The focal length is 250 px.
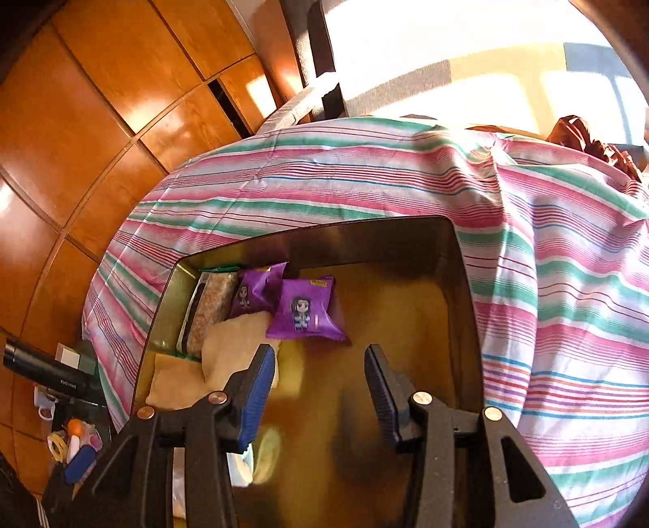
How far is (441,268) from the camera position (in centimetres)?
18.6

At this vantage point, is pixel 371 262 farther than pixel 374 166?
No

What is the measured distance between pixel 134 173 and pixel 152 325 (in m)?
0.727

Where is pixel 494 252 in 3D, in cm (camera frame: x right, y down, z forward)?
(14.6, -2.6, 16.9)

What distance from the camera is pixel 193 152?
2.576ft

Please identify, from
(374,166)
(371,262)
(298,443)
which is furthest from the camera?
(374,166)

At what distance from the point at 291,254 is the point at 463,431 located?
0.194 meters

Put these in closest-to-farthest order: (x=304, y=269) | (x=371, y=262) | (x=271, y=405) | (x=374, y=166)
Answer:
(x=271, y=405) < (x=371, y=262) < (x=304, y=269) < (x=374, y=166)

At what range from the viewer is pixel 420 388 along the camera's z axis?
156 mm

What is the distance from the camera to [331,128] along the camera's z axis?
0.326 meters

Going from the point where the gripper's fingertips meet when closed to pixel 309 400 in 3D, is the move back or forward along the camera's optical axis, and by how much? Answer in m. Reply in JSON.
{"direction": "forward", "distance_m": 0.051}

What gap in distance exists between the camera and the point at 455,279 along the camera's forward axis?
0.516 feet

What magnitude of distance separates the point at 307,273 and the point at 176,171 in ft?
1.964

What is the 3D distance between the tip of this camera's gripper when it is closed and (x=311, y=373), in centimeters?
7.1

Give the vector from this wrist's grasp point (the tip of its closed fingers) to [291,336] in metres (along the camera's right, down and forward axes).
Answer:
(-0.022, 0.003, 0.051)

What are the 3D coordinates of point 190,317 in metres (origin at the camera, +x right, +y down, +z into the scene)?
(-0.136, 0.035, 0.236)

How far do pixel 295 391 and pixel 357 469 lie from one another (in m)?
0.081

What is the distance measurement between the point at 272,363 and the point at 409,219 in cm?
13.0

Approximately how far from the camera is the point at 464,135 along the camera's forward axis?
0.822ft

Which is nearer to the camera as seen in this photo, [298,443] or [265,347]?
[265,347]

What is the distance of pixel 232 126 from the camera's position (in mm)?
894

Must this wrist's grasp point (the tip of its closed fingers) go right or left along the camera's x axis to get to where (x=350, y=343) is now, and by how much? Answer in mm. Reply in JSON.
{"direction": "right", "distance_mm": 23}

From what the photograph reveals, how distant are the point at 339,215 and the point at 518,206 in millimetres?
198

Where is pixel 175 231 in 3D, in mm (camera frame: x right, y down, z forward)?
(-259, -95, 390)

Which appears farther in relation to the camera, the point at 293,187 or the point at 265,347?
the point at 293,187

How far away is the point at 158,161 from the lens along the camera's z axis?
0.674m

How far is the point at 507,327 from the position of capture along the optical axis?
14.0cm
